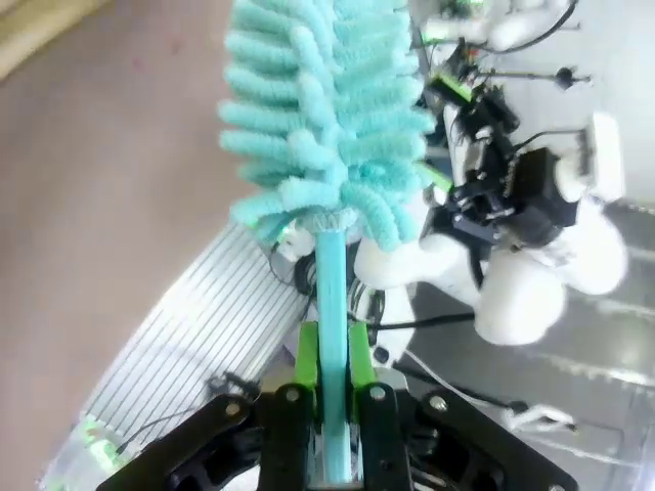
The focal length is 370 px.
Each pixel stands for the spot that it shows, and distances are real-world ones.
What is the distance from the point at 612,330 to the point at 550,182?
2.93m

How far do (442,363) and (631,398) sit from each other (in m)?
1.56

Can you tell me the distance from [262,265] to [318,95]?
2.882 ft

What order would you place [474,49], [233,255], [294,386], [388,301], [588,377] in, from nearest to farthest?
[294,386], [233,255], [388,301], [474,49], [588,377]

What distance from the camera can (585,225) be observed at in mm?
315

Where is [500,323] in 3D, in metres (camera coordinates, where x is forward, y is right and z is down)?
(0.440, 0.224, 0.094)

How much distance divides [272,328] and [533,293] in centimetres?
77.3

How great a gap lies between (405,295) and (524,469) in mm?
1400

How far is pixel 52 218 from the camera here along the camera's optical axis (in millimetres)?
420

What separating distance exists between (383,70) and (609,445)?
2.86m

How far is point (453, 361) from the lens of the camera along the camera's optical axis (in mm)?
2712

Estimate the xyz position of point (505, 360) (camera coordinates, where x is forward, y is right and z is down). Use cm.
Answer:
(254.5, 135.6, 83.6)

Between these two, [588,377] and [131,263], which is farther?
[588,377]

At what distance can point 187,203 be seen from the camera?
0.60 meters

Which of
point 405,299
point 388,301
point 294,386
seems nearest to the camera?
point 294,386

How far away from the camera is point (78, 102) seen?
410mm

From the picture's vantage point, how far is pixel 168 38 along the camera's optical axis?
48.8 centimetres

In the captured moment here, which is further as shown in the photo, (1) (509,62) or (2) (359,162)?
(1) (509,62)

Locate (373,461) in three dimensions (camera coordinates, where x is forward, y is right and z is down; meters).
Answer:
(0.076, 0.010, 0.048)

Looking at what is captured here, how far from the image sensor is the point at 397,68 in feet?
0.36

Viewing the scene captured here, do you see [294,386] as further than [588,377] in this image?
No

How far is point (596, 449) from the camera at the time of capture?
177.9cm

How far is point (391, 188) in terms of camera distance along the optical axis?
0.11 metres
